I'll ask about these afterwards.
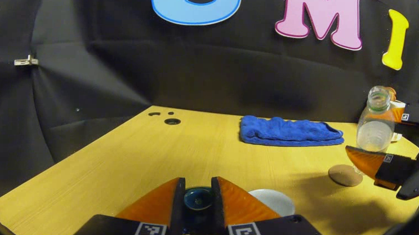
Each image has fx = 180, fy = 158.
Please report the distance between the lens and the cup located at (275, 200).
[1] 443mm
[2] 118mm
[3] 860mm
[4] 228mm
4
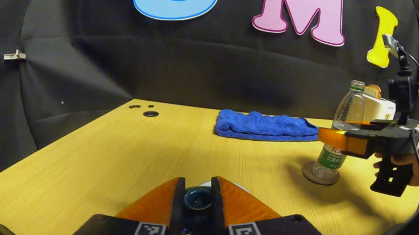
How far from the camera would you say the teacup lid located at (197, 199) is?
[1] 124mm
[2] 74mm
1
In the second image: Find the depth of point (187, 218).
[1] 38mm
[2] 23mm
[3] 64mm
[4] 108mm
4
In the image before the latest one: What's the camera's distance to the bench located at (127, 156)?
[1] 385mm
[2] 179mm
1
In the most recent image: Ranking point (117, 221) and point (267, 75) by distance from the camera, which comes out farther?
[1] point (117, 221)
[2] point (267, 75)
2
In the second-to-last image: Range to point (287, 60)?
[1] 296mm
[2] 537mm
2
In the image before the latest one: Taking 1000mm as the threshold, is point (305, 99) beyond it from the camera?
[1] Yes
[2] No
2
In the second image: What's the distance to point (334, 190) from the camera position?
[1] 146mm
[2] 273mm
2
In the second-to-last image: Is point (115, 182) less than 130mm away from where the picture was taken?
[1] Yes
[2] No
2
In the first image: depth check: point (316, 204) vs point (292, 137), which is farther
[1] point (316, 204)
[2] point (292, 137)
2
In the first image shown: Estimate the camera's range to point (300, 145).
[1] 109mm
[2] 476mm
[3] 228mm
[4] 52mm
2
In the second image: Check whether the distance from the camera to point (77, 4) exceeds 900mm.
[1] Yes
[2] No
2
